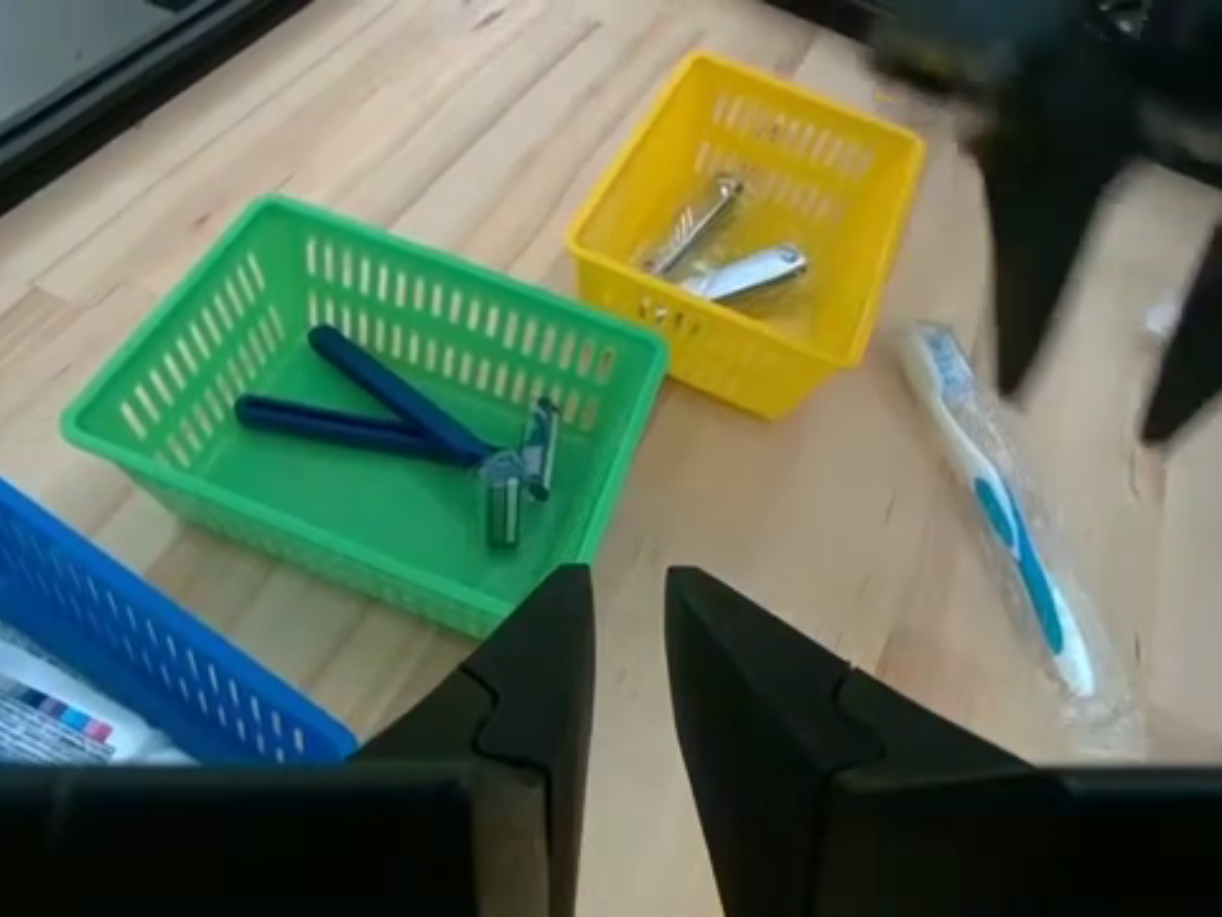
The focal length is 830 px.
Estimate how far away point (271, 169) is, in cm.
37.3
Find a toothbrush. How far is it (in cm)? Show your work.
Location: (933, 355)
Opposite edges: (916, 329), (1096, 689)
Size in pixels = sqrt((1096 - 916)^2 + (689 - 329)^2) = 402 px
True size ≈ 16.2 cm
Depth = focal length * true size / size in pixels = 830 * 16.2 / 402 = 33.4 cm
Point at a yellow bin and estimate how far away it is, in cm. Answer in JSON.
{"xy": [823, 161], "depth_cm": 37.9}
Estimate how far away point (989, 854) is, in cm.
3.9
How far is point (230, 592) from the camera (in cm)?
26.6
